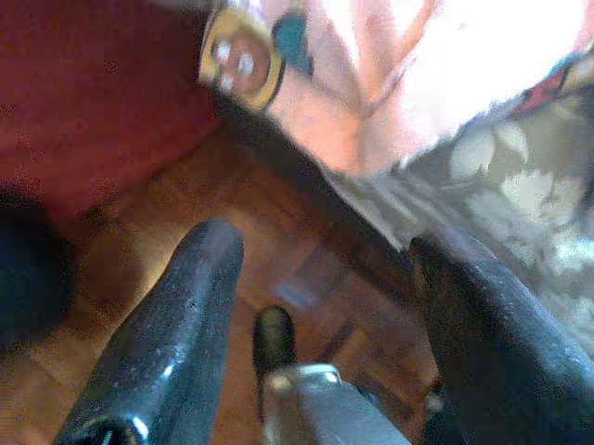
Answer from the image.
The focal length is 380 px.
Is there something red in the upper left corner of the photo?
Yes, the upper left corner is filled by something red.

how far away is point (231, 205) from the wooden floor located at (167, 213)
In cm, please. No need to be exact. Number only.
11

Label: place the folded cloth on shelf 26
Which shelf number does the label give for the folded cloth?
The label says the folded cloth goes on shelf 26.

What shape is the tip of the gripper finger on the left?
Rounded

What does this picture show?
It shows a gripper's dark fingers above a brown wooden floor, with pink printed fabric and grey floral fabric on the right and something red on the left.

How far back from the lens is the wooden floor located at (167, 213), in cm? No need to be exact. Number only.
67

